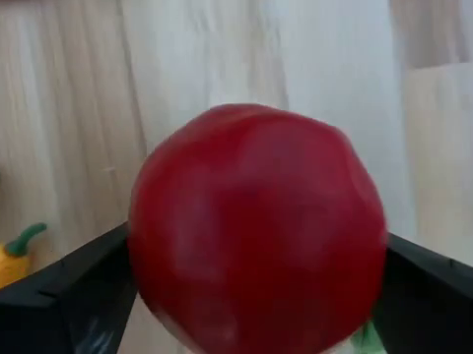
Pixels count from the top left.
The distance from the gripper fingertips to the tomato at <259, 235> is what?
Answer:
4.5 cm.
